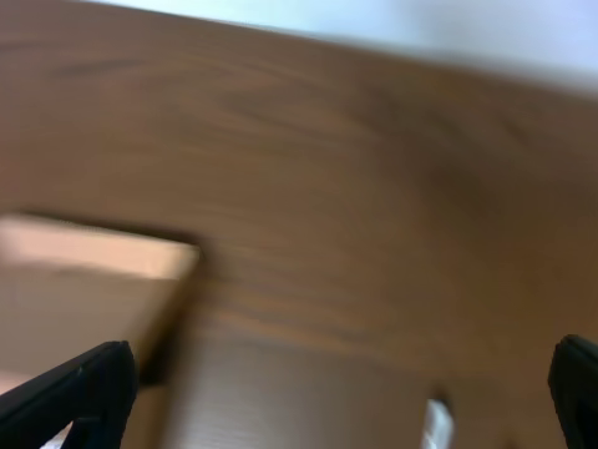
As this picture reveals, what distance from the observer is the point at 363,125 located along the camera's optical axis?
17.58 inches

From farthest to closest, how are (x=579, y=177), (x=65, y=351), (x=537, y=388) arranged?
1. (x=579, y=177)
2. (x=537, y=388)
3. (x=65, y=351)

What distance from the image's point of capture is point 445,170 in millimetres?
429

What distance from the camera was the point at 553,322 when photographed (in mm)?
381

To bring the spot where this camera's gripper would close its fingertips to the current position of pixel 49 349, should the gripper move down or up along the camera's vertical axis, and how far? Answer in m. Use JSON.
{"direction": "down", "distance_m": 0.062}

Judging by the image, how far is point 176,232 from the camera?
424 mm

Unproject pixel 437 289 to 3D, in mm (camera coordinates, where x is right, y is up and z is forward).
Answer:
(140, -66, 395)

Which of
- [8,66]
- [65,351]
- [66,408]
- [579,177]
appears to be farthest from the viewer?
[8,66]

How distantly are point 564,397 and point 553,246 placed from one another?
38.6 cm

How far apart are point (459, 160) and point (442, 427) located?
270 millimetres

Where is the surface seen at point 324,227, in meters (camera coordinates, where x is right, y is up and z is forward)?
(0.028, -0.003, 0.418)

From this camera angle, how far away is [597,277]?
390 mm

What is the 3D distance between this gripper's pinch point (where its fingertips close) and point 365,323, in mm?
308

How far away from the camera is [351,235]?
0.41 meters

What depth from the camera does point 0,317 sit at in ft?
1.16

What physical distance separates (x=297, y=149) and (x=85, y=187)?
0.736 ft

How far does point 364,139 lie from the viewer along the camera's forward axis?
442 millimetres

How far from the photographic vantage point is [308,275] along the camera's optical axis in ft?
1.33

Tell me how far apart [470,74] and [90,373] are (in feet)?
1.62

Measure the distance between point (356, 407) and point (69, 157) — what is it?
0.39 metres

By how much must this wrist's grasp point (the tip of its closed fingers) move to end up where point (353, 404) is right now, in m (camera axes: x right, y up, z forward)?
(0.043, -0.133, 0.277)

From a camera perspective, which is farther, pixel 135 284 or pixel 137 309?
pixel 135 284

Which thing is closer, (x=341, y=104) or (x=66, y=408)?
(x=66, y=408)

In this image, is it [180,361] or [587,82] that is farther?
[587,82]

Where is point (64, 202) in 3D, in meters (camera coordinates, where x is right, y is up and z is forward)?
(-0.240, 0.023, 0.436)

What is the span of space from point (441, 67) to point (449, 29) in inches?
1.70

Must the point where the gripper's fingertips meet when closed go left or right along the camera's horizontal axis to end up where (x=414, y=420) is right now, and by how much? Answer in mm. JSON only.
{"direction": "right", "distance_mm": 99}
